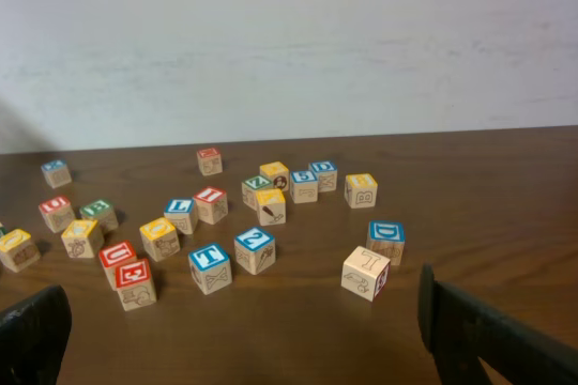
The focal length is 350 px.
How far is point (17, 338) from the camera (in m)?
0.071
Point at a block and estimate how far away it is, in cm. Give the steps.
Location: (208, 260)
Opposite edges: (202, 247), (219, 288)
Span in the image = sqrt((219 - 202)^2 + (288 - 247)^2) = 44 px
Actual span: about 4.1 cm
Distance from the camera = focal length * actual span / span in the image = 350 * 4.1 / 44 = 32.6 cm
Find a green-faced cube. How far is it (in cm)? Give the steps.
Location: (99, 210)
Opposite edges: (92, 202), (107, 232)
Span in the image = sqrt((107 - 92)^2 + (232 - 202)^2) = 34 px
Actual span: about 4.0 cm
Distance from the camera = focal length * actual span / span in the image = 350 * 4.0 / 34 = 41.2 cm
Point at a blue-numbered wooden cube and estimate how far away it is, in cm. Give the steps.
Location: (386, 231)
Opposite edges: (368, 240), (404, 244)
Span in the image = sqrt((404 - 368)^2 + (244 - 240)^2) = 36 px
Actual span: about 3.2 cm
Distance from the camera = focal length * actual span / span in the image = 350 * 3.2 / 36 = 31.1 cm
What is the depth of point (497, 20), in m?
0.513
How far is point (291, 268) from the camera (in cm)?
34.4
